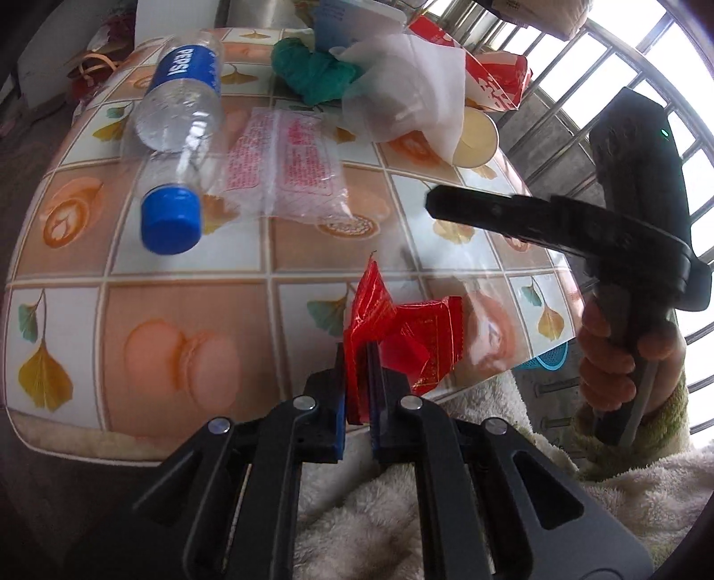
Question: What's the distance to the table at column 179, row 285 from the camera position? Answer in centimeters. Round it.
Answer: 12 cm

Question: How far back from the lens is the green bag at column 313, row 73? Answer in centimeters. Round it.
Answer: 19 cm

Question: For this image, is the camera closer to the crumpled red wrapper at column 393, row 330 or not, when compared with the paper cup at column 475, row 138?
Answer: yep

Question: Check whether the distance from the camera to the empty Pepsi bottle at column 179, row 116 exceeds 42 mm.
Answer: yep

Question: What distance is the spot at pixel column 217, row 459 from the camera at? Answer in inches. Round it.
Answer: 2 in

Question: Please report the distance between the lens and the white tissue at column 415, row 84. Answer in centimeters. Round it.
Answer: 18 cm

